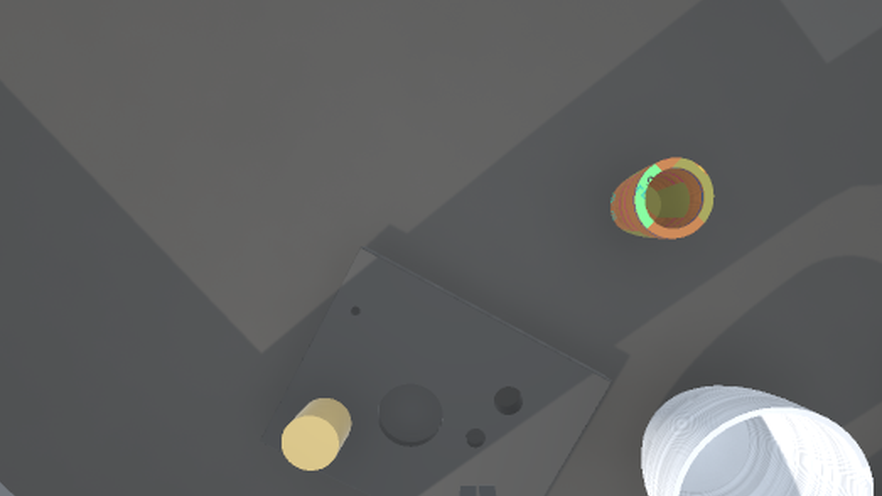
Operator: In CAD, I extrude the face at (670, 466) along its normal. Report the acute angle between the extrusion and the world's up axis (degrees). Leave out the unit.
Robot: 89
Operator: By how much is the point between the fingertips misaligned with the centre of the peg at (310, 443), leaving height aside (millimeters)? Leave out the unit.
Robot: 67
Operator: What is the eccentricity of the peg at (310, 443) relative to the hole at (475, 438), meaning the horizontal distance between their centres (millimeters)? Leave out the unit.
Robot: 68
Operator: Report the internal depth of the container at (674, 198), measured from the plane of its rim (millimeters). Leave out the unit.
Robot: 33
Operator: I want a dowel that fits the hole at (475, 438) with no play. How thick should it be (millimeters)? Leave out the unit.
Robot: 9
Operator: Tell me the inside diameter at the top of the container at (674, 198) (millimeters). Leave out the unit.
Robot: 23
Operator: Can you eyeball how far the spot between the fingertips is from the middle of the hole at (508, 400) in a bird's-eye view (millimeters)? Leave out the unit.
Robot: 19
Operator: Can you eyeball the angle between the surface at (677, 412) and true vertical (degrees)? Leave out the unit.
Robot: 11
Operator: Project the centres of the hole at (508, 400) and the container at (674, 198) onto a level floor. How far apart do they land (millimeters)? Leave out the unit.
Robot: 106
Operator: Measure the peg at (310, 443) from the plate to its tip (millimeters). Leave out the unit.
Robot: 21
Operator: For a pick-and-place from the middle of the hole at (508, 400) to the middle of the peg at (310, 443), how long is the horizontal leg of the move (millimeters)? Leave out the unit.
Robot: 83
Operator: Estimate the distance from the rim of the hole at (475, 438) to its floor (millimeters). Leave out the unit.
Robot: 4
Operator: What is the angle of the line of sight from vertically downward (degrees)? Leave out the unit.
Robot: 3
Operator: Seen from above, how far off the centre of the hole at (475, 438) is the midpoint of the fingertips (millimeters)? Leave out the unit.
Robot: 7
